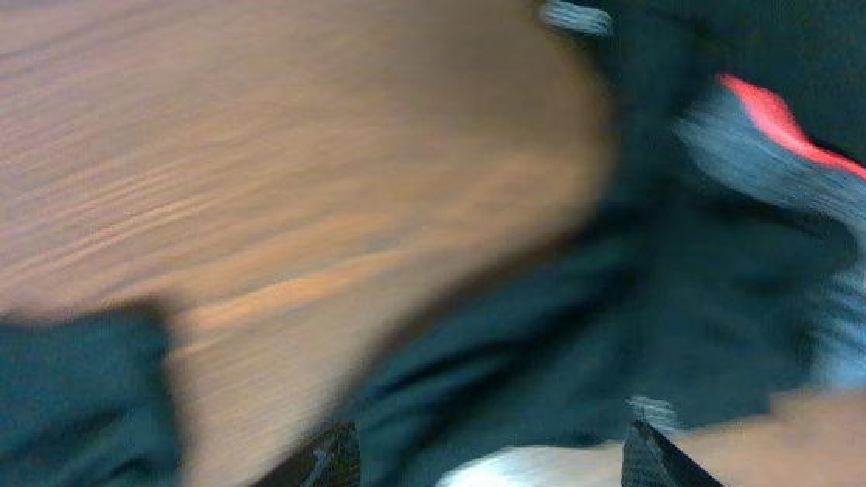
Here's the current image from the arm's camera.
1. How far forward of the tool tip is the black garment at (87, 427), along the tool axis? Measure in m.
The along-axis distance from the fingertips to the black garment at (87, 427) works out to 0.155 meters.
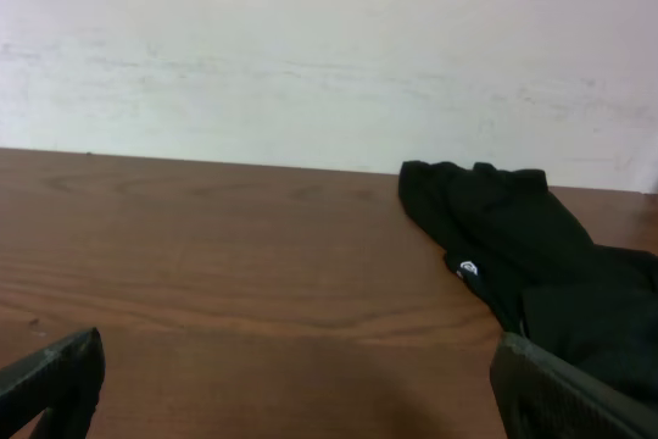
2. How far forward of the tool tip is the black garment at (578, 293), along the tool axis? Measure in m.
The along-axis distance from the fingertips to the black garment at (578, 293) works out to 0.217 meters.
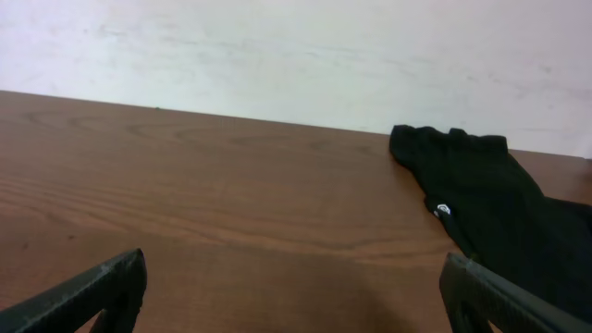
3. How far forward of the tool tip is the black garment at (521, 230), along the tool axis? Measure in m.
The along-axis distance from the fingertips to the black garment at (521, 230) works out to 0.221 meters.
